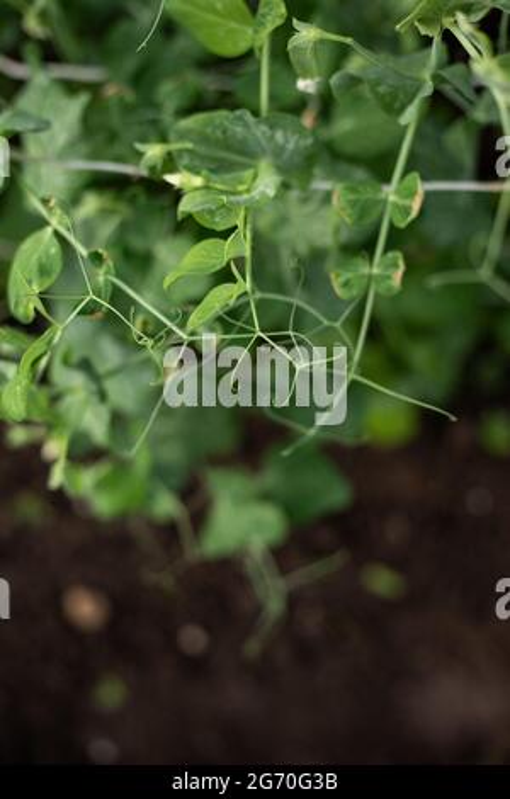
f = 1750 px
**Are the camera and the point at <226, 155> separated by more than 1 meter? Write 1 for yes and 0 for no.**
0

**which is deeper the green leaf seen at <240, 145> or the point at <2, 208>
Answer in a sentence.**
The point at <2, 208> lies farther out.

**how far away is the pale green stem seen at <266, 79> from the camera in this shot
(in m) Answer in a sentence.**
That's 0.785 meters.

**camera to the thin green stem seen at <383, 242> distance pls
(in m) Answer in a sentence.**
The thin green stem seen at <383, 242> sits about 0.774 meters away.

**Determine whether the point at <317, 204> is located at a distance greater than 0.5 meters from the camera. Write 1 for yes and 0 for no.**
1

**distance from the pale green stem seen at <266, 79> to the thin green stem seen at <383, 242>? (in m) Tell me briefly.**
Around 0.091 meters.

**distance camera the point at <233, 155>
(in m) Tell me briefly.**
Estimated at 0.785 meters.

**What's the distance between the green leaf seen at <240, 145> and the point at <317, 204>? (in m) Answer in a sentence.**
They're about 0.125 meters apart.

